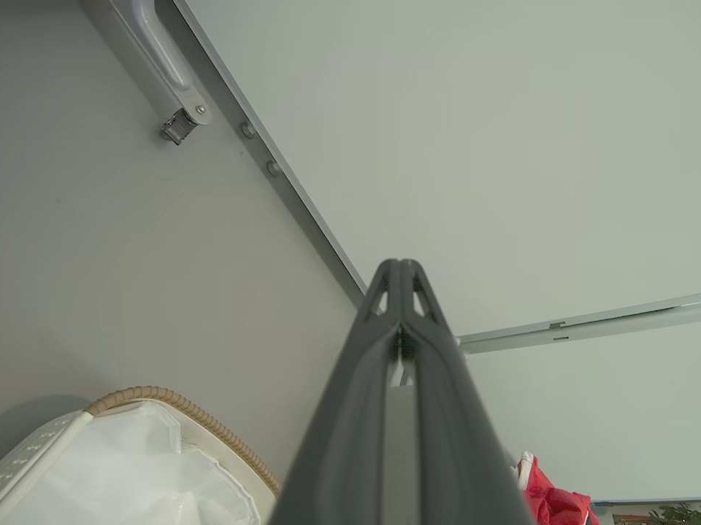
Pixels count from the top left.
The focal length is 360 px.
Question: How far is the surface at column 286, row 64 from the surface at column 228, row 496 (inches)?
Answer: About 25.4 in apart.

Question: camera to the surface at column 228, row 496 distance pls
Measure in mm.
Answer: Roughly 451 mm.

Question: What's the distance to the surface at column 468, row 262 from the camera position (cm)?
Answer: 75.7 cm.

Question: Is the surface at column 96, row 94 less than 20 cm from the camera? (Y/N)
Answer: N

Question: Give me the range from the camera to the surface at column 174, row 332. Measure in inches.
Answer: I'd say 21.4 in.

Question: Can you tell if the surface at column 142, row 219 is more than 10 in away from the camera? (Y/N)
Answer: Y

